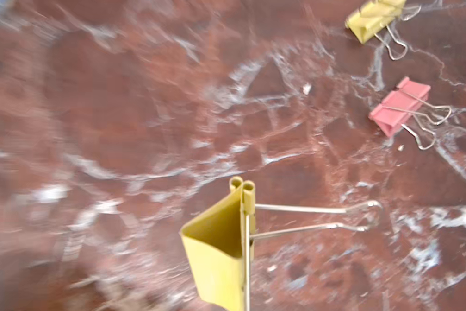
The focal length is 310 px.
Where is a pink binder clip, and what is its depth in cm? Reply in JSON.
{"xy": [401, 104], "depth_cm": 28.7}
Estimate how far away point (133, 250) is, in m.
0.279
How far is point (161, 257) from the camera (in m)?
0.278
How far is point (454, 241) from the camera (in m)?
0.284
